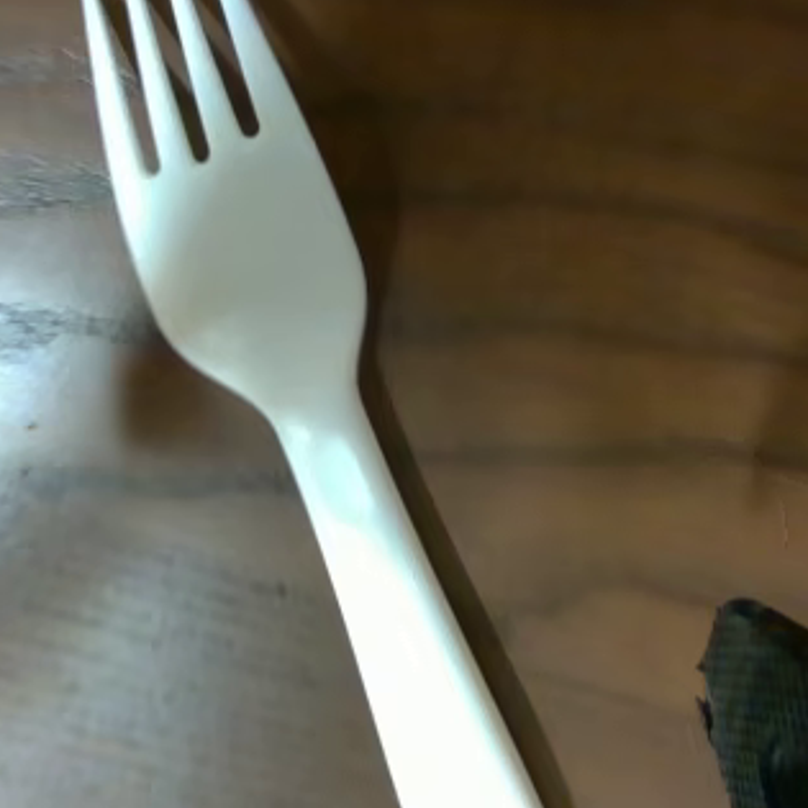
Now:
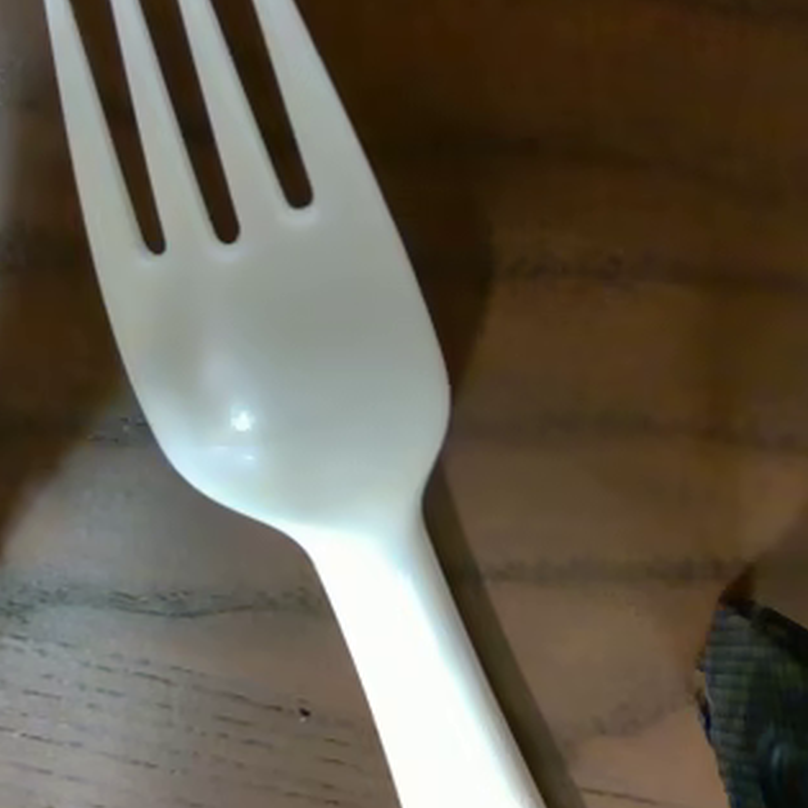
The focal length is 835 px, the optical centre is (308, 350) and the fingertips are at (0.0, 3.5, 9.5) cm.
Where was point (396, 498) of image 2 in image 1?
[332, 367]
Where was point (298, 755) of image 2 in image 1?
[278, 635]
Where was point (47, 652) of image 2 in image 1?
[74, 533]
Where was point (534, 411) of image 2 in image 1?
[445, 311]
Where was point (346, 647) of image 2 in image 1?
[312, 527]
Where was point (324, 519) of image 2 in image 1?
[278, 383]
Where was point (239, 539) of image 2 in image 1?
[228, 423]
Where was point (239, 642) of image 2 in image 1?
[228, 523]
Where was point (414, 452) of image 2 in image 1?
[343, 328]
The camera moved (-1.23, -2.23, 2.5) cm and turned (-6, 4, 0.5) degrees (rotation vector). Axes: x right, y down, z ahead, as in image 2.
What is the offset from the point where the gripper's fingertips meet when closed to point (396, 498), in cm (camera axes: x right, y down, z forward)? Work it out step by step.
Same point in image 1: (332, 367)
Lens distortion: small
With the camera's turn undone = (332, 367) rotated by (6, -4, -0.5) degrees = (273, 279)
Parallax in y = 279 - 498 = -219 px
Pixels from centre = 279 - 350 = -71 px
Depth = (focal length * move down - pixels from centre * move ahead) / parallax = (835 * (-2.23) - (-71) * 2.5) / (-219) = (-1862.05 - (-177.5)) / (-219) = -1684.55 / (-219) = 7.7 cm
Right of the camera = (x - centre x) * depth / focal length = (396 - 308) * 7.7 / 835 = 0.8 cm
Down from the camera = (y - centre y) * depth / focal length = (498 - 350) * 7.7 / 835 = 1.4 cm
Offset = (right, down, depth) - fingertips = (0.8, 1.4, 7.7) - (0.0, 3.5, 9.5) = (0.8, -2.1, -1.8) cm
Would the fingertips close on that exact spot? no
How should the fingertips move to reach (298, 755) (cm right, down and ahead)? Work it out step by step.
Same point in image 1: (278, 635)
Lens distortion: small
With the camera's turn undone = (278, 635) rotated by (6, -4, -0.5) degrees = (223, 542)
Parallax in y = 542 - 755 = -213 px
Pixels from centre = 542 - 350 = 192 px
Depth = (focal length * move down - pixels from centre * move ahead) / parallax = (835 * (-2.23) - 192 * 2.5) / (-213) = (-1862.05 - 480) / (-213) = -2342.05 / (-213) = 11.0 cm
Right of the camera = (x - centre x) * depth / focal length = (298 - 308) * 11.0 / 835 = -0.1 cm
Down from the camera = (y - centre y) * depth / focal length = (755 - 350) * 11.0 / 835 = 5.3 cm
Offset = (right, down, depth) - fingertips = (-0.1, 5.3, 11.0) - (0.0, 3.5, 9.5) = (-0.1, 1.8, 1.5) cm
Would the fingertips close on that exact spot? no
